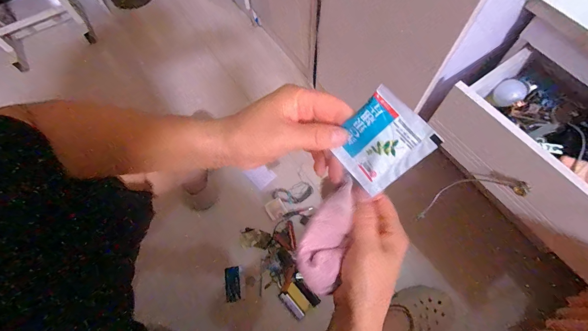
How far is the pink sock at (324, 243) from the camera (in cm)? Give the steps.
Edge pixels: (347, 176), (319, 296)
Physical size ≈ 11.0 cm
Size in pixels = √((347 − 319)² + (296 − 176)²) = 123 px
Focal length ≈ 290 px
Distance from the camera = focal length × physical size / size in pixels = 290 × 11.0 / 123 = 25.9 cm
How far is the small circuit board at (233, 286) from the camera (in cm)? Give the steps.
Edge pixels: (231, 266), (233, 302)
Physical size ≈ 9.4 cm
Size in pixels = √((233 − 231)² + (302 − 266)²) = 36 px
Distance from the camera = focal length × physical size / size in pixels = 290 × 9.4 / 36 = 75.7 cm
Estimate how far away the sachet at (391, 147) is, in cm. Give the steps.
Edge pixels: (352, 178), (416, 114)
Physical size ≈ 7.5 cm
Size in pixels = √((416 − 352)² + (178 − 114)²) = 91 px
Distance from the camera = focal length × physical size / size in pixels = 290 × 7.5 / 91 = 23.9 cm
